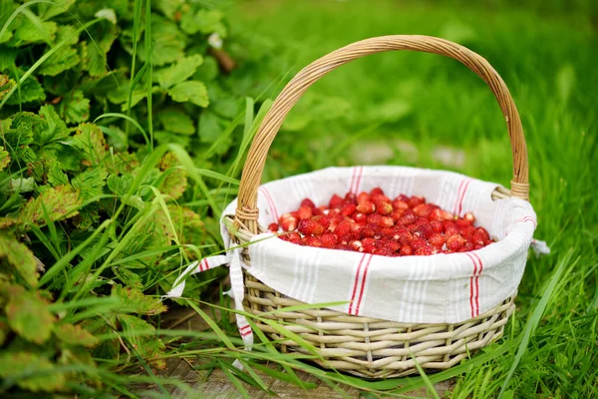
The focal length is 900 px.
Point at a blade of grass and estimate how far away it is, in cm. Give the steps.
Pixel: (537, 316)
Edge pixels: (498, 396), (571, 248)
Size in pixels = √((571 - 498)² + (396 - 248)²) = 165 px
True size ≈ 13.4 cm
Distance from the camera = focal length · true size / size in pixels = 900 · 13.4 / 165 = 73.1 cm
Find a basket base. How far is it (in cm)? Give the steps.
Pixel: (373, 335)
Edge pixels: (257, 323), (496, 339)
Size in pixels = √((496 - 257)² + (339 - 323)²) = 240 px
True size ≈ 19.4 cm
Distance from the camera = focal length · true size / size in pixels = 900 · 19.4 / 240 = 72.8 cm
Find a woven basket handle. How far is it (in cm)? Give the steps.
Pixel: (351, 55)
Edge pixels: (257, 133), (504, 85)
Size in pixels = √((504 - 257)² + (133 - 85)²) = 252 px
True size ≈ 20.7 cm
Distance from the camera = focal length · true size / size in pixels = 900 · 20.7 / 252 = 73.9 cm
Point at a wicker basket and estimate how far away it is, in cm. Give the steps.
Pixel: (371, 332)
Edge pixels: (365, 374), (386, 36)
Size in pixels = √((386 - 365)² + (374 - 36)²) = 339 px
True size ≈ 27.5 cm
Distance from the camera = focal length · true size / size in pixels = 900 · 27.5 / 339 = 73.0 cm
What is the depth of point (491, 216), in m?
0.841
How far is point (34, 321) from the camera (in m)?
0.615
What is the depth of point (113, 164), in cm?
80.5
